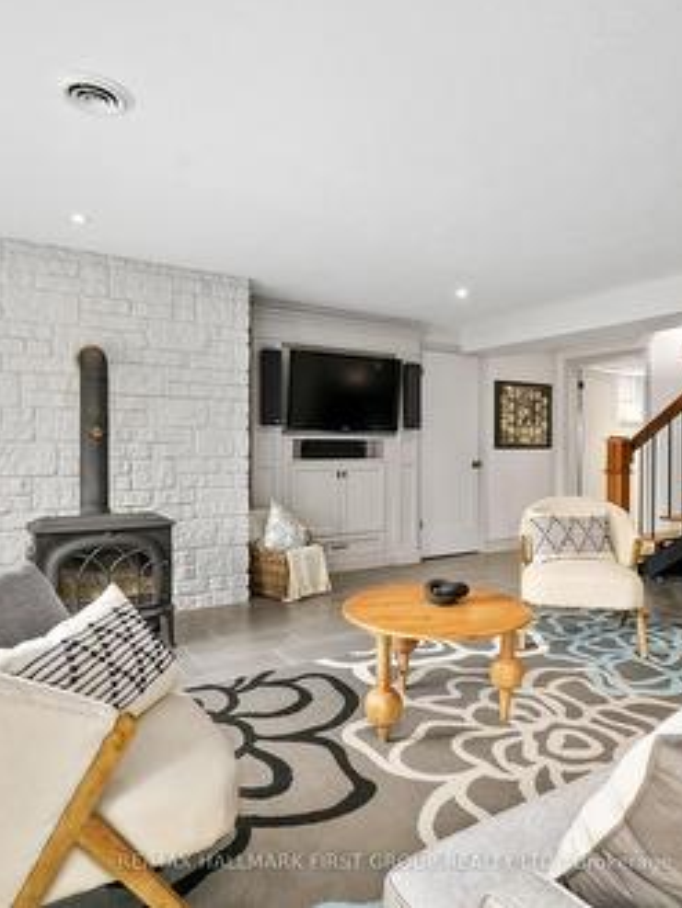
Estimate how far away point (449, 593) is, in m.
2.581
